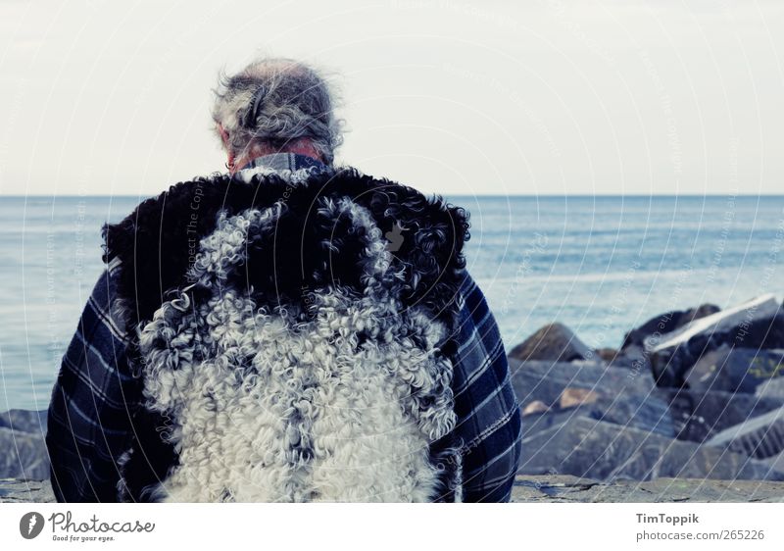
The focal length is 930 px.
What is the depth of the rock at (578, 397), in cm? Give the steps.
Edge pixels: (557, 400), (598, 394)
True size ≈ 33.7 cm
Size in the image = √((598 − 557)² + (400 − 394)²) = 41 px
Distance from the camera = focal length × true size / size in the image = 930 × 33.7 / 41 = 764.4 cm
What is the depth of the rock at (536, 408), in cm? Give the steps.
Edge pixels: (521, 412), (550, 407)
True size ≈ 22.2 cm
Size in the image = √((550 − 521)² + (412 − 407)²) = 29 px
Distance from the camera = focal length × true size / size in the image = 930 × 22.2 / 29 = 711.9 cm
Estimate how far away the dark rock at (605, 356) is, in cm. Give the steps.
Edge pixels: (594, 350), (617, 356)
True size ≈ 29.2 cm
Size in the image = √((617 − 594)² + (356 − 350)²) = 24 px
Distance from the camera = focal length × true size / size in the image = 930 × 29.2 / 24 = 1131.5 cm
